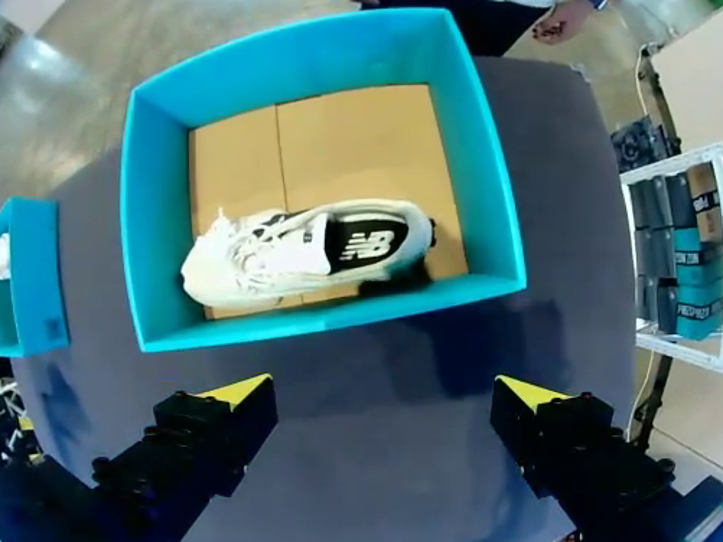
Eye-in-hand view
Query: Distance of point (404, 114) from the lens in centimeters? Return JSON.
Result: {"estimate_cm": 36.1}
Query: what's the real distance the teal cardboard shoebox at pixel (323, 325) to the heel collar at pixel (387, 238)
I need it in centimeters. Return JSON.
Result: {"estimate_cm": 12.8}
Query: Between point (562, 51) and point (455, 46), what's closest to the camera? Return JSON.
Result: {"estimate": "point (455, 46)"}
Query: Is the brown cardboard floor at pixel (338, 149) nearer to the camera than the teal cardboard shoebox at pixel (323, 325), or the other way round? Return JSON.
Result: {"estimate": "teal cardboard shoebox"}
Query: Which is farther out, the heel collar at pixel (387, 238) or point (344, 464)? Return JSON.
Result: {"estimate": "point (344, 464)"}
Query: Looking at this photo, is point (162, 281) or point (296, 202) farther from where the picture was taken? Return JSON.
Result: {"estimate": "point (296, 202)"}
